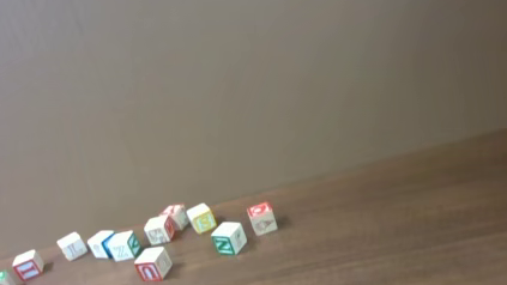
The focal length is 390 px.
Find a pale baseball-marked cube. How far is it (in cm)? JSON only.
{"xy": [228, 237], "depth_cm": 47.5}
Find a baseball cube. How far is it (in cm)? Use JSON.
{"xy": [154, 261], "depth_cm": 46.8}
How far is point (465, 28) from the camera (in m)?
0.545
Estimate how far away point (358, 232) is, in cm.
45.1
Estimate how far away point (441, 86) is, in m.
0.576
